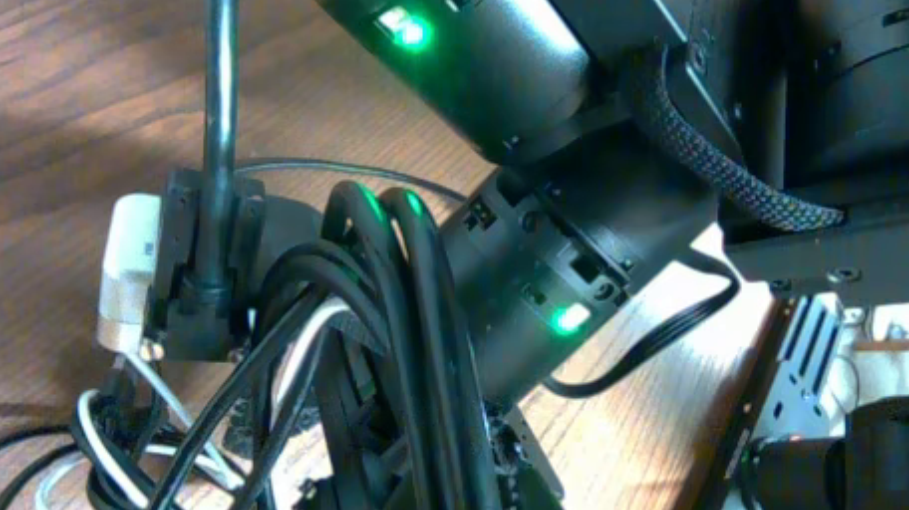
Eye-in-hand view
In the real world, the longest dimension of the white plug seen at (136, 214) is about 4 cm.
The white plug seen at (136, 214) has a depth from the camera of 16 cm.
